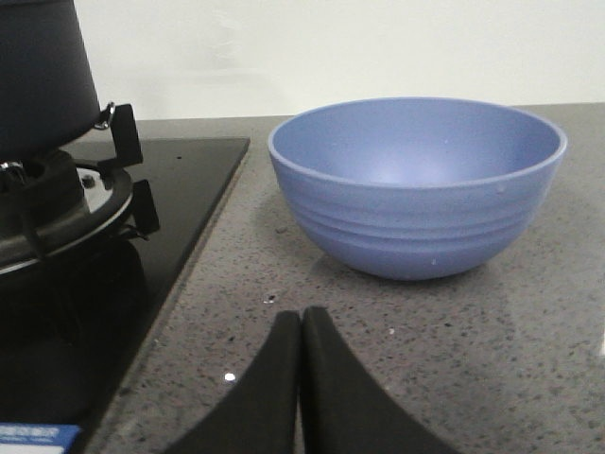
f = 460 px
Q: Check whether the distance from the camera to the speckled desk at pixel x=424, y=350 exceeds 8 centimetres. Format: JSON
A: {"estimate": true}
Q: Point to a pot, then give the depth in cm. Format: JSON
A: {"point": [42, 76], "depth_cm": 26}
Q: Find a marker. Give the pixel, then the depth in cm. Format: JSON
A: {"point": null, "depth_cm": null}
